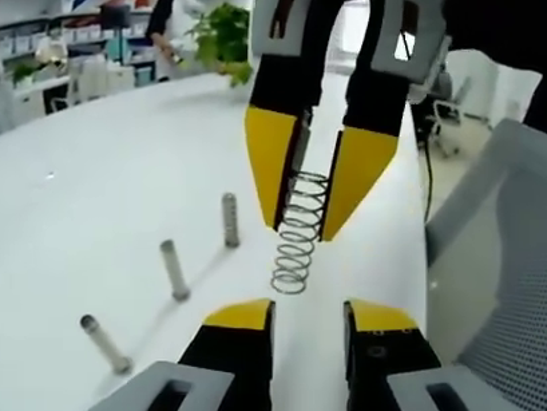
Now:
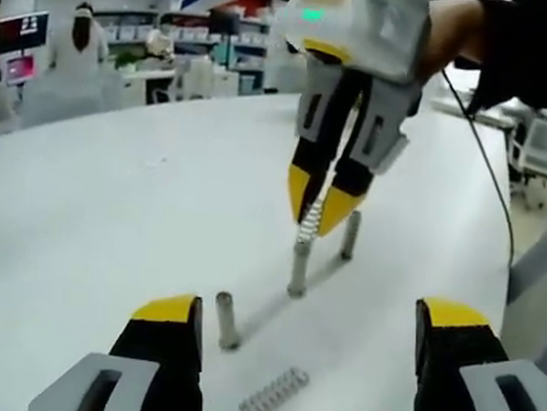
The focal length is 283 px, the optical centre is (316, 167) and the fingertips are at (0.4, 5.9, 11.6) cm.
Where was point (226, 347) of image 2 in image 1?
[118, 371]
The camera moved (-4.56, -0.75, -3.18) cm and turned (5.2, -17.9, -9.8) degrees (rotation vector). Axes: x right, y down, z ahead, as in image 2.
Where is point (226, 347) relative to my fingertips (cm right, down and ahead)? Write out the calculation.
Same point in image 1: (118, 371)
Lens distortion: too large to triangulate
Estimated depth ≈ 17.7 cm
Right of the camera ≈ -6.9 cm
Down from the camera ≈ 13.7 cm
From the fingertips = (right, down, depth) - fingertips = (-6.9, 13.7, 17.7) - (0.4, 5.9, 11.6) = (-7.3, 7.8, 6.1) cm
Between the fingers? no
